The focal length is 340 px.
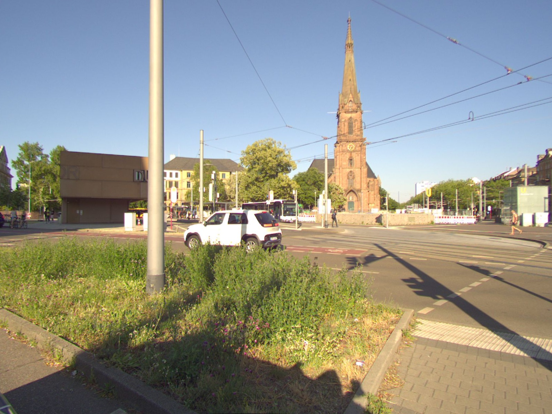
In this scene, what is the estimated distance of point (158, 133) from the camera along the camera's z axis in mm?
5632

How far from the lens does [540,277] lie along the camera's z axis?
8.47 meters

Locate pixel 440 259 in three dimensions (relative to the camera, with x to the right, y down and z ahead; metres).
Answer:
(5.21, 1.65, 11.48)

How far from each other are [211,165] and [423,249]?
1525 cm

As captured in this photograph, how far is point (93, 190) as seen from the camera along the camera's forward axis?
3565cm

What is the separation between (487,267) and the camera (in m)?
10.1

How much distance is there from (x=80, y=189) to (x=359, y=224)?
108 ft

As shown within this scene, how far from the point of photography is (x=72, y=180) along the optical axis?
3465cm

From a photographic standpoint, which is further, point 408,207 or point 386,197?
point 408,207

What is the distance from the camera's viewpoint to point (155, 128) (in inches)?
219

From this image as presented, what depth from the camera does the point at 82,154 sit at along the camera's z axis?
3522cm

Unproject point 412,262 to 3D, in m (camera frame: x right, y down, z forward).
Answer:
(4.13, 1.63, 10.85)

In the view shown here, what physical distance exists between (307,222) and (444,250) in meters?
40.5

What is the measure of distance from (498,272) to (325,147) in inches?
882

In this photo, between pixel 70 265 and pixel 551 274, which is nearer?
pixel 70 265

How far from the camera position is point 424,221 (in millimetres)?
44100

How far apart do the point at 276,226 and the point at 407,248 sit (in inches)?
258

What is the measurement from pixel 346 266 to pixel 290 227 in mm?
2895

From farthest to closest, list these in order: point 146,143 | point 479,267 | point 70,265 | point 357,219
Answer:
point 357,219, point 479,267, point 70,265, point 146,143

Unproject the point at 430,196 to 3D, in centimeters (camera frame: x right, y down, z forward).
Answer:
(1899, -131, 4442)

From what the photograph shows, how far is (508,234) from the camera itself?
87.3 ft

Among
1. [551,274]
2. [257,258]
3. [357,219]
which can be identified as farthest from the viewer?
[357,219]

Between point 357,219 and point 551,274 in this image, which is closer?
point 551,274
